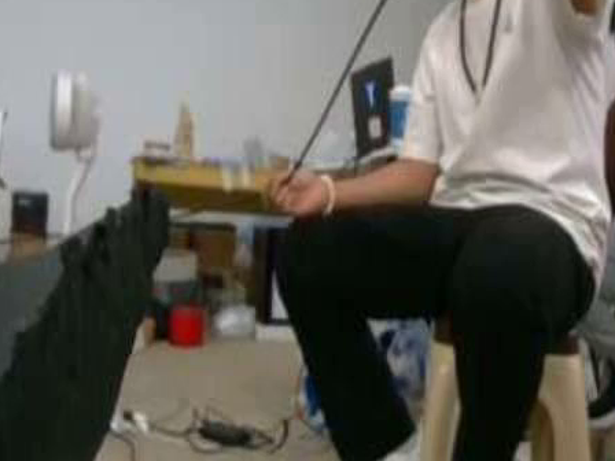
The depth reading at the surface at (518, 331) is 3 ft.
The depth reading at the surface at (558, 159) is 4 ft.
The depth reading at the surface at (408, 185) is 5 ft.
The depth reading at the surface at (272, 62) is 16 ft.
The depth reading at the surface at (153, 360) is 11 ft.
